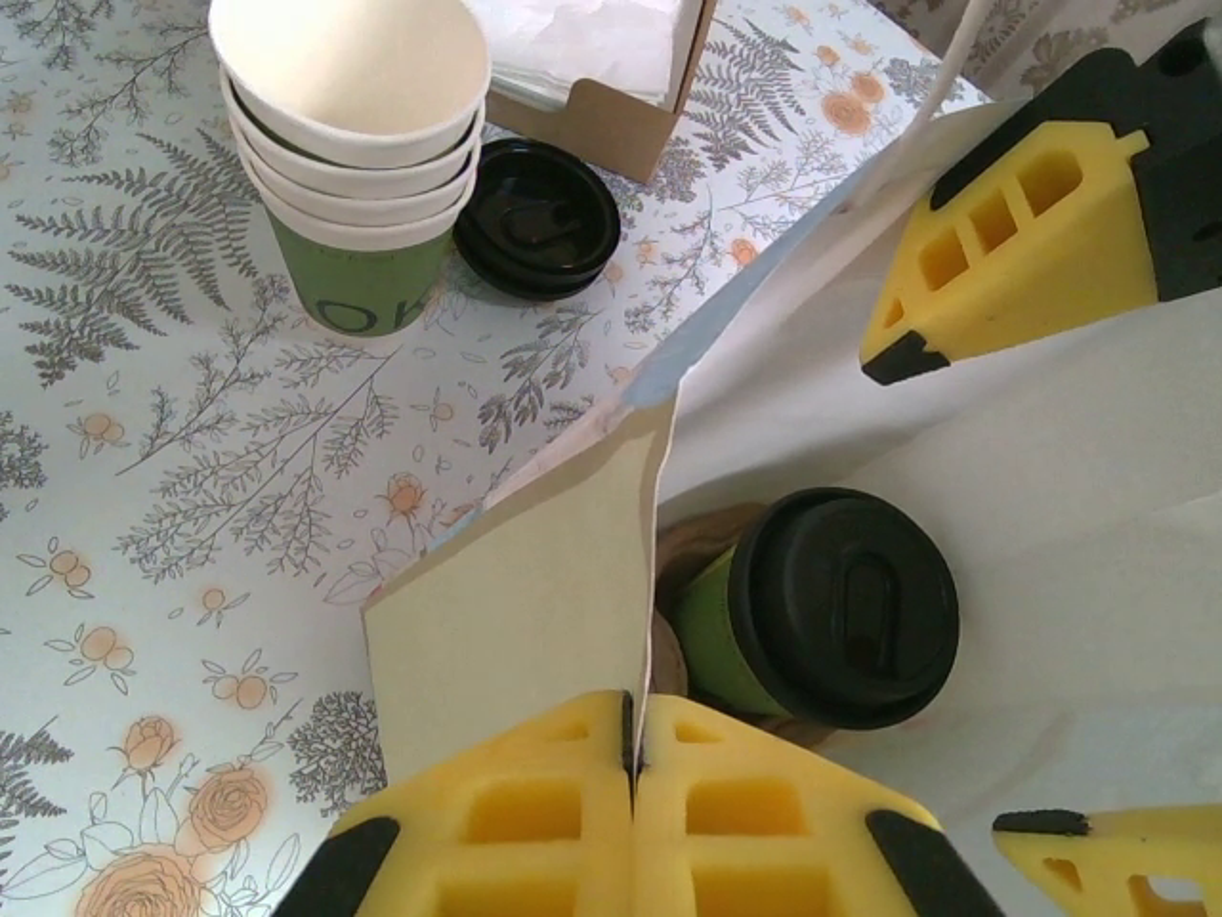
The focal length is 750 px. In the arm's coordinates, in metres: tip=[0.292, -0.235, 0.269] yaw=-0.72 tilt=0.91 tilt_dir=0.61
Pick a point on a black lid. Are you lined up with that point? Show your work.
Black lid: pixel (537, 230)
Spot straight below the gripper: (461, 778)
Offset right in the image: about 0.019 m
Offset up in the image: about 0.274 m
Image right, in the arm's axes = (cos(yaw), sin(yaw)) = (cos(-0.72), sin(-0.72)) = (0.752, -0.659)
Image up, in the arm's axes = (-sin(yaw), cos(yaw)) = (0.659, 0.752)
Move = offset right * image right + offset up * image up = 0.019 * (0.752, -0.659) + 0.274 * (0.659, 0.752) = (0.195, 0.194) m
New position = tip + move = (0.292, -0.235) + (0.195, 0.194) = (0.487, -0.041) m
Length of the move = sqrt(0.195^2 + 0.194^2) = 0.275 m
Lined up (within 0.02 m)? 0.275 >= 0.02, so no
